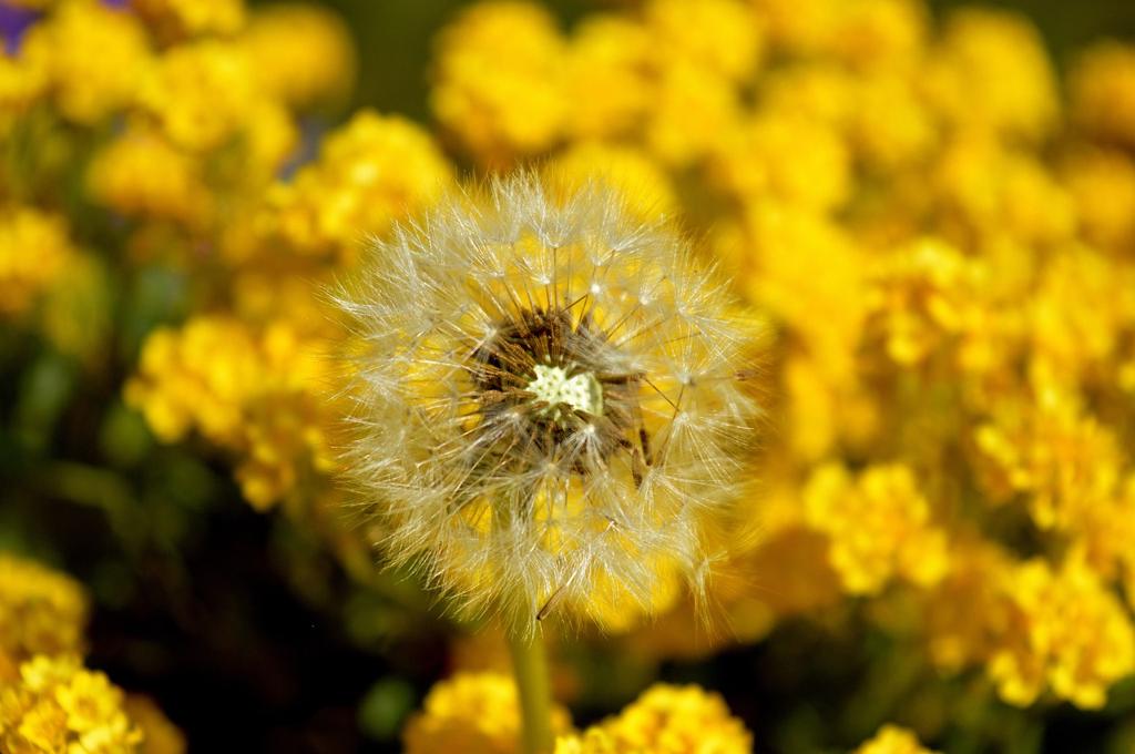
Of the yellow flower cluster @ (239,397) and the dandelion seed @ (546,403), the more remote from the camera is the yellow flower cluster.
The surface at (818,334) and the brown center of dandelion differ in depth, and the closer of them is the brown center of dandelion.
From where the picture was taken, the surface at (83,149) is about 253 mm away.
Between the dandelion seed @ (546,403) and the surface at (818,334), the distance is 76 mm.
Measured from the camera, the surface at (172,12) is 245 mm away.
In this image, the depth of the surface at (614,450) is roughly 186 mm.
